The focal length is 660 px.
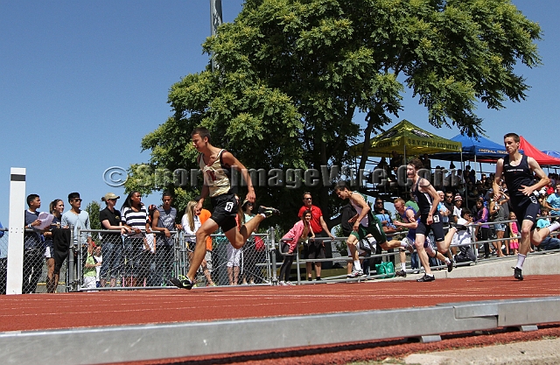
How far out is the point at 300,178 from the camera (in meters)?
25.5

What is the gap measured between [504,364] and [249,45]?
77.9 feet

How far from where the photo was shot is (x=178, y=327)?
267 cm

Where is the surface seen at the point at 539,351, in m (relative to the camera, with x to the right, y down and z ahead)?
(1.35, 0.88, 3.42)

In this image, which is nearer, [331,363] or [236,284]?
[331,363]

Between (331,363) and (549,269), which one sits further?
(549,269)

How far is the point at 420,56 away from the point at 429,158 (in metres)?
5.57

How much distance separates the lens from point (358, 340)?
307 centimetres

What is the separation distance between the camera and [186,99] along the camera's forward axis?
2716 cm

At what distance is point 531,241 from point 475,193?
1665 centimetres

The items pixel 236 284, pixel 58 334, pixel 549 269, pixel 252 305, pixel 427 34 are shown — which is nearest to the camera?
pixel 58 334

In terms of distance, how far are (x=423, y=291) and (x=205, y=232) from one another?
281 centimetres

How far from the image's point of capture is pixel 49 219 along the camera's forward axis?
12.5 meters

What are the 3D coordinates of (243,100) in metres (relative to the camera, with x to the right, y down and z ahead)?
(-1.38, -3.13, 24.98)

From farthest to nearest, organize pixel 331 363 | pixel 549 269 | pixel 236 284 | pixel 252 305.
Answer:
pixel 549 269 → pixel 236 284 → pixel 252 305 → pixel 331 363

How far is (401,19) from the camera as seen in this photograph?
83.4 feet

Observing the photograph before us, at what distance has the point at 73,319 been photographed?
15.1 feet

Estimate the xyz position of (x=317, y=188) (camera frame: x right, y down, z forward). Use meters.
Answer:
(1.52, 0.25, 26.89)

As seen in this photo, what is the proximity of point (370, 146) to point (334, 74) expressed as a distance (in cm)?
473

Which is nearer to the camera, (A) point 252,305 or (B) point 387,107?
(A) point 252,305

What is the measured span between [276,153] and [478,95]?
9202mm

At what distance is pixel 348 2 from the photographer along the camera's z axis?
83.5 feet

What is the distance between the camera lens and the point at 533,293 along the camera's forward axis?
20.7 feet
